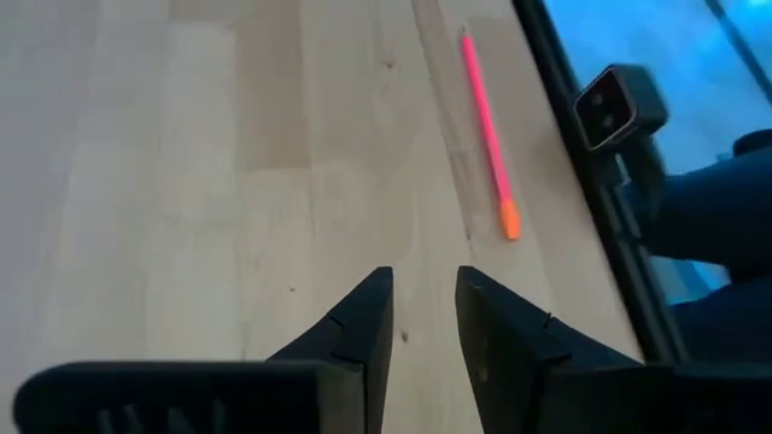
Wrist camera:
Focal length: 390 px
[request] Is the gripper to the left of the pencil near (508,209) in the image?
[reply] yes
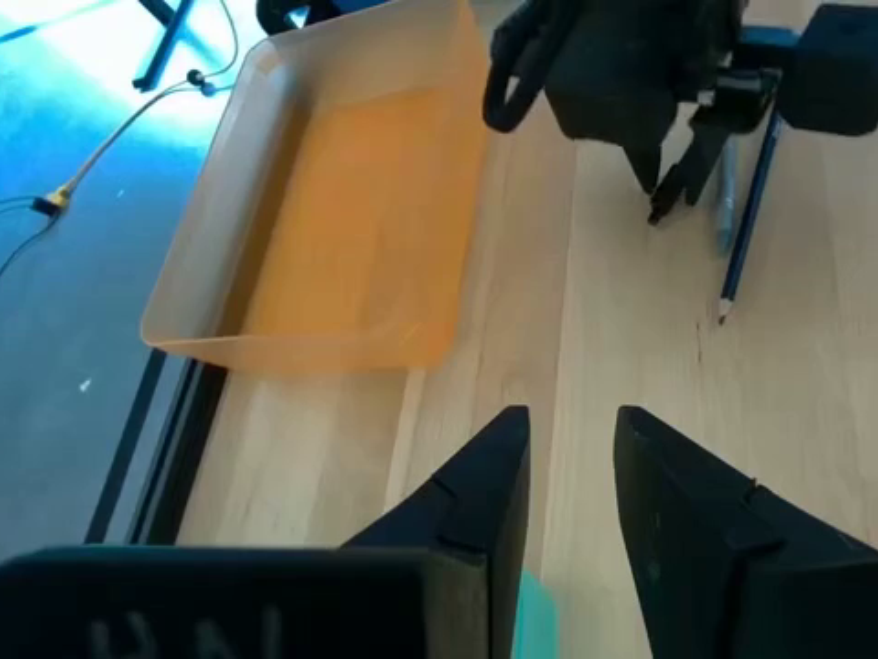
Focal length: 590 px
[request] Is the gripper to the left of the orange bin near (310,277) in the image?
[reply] no
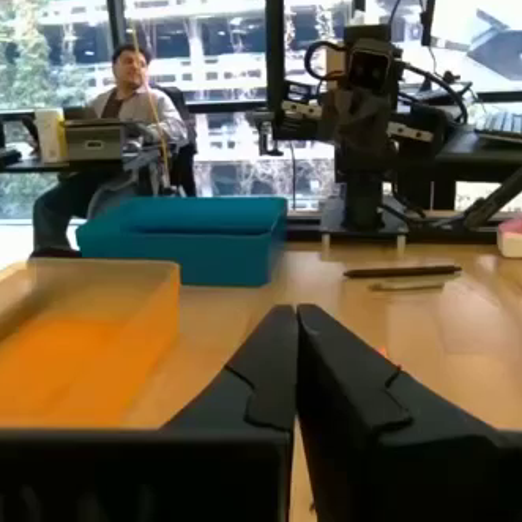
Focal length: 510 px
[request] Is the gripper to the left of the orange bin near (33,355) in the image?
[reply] no
